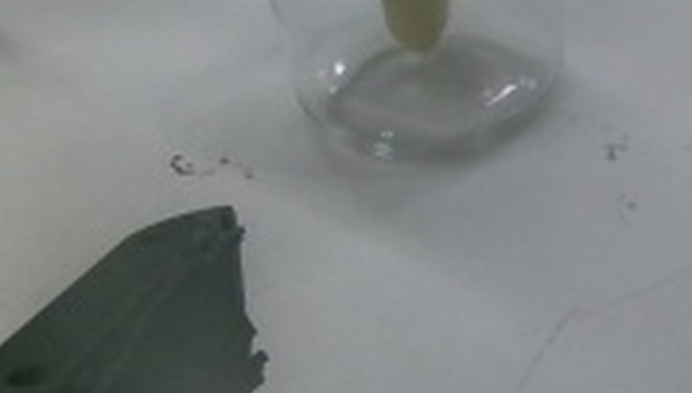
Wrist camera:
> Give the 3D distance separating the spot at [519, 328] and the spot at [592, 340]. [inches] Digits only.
0.7
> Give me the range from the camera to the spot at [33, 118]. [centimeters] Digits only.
31.3
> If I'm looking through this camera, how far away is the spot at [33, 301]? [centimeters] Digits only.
23.5
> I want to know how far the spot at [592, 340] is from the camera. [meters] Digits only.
0.183
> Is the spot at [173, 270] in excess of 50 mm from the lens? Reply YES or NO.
YES
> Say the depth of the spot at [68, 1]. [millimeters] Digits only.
391
